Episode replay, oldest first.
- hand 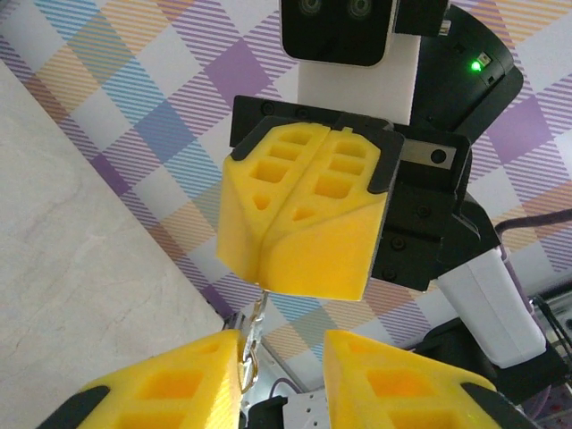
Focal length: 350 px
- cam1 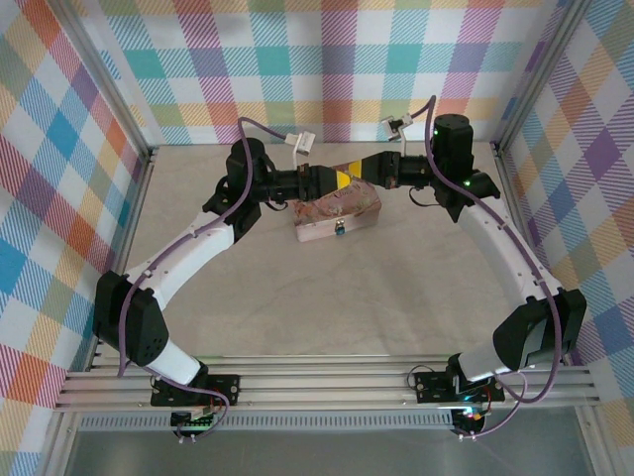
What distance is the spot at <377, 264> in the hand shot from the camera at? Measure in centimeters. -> 15.3
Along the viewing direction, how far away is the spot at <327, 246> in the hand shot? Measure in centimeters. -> 8.8
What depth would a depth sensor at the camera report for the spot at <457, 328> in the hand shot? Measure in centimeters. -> 40.4
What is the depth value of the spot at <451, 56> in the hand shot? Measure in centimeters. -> 18.3
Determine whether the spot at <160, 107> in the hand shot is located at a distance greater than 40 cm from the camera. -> yes
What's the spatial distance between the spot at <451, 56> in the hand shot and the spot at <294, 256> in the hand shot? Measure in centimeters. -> 16.1
